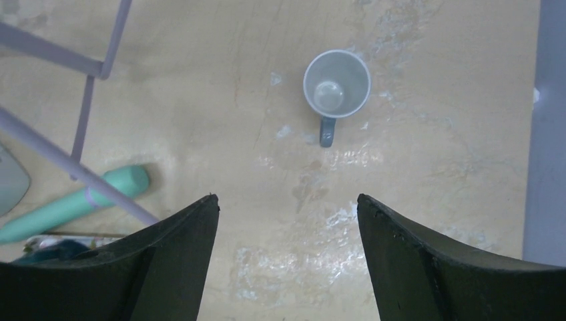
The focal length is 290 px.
Reading the objects left to right like words in a sentence, does the grey mug at pixel x=336, y=83 come before or after the teal cylinder at pixel x=73, y=204?
Answer: after
Seen from the camera, in which direction would pushing the teal cylinder at pixel x=73, y=204 sideways never bring it nearer to the grey mug at pixel x=336, y=83: left or right?
Answer: left
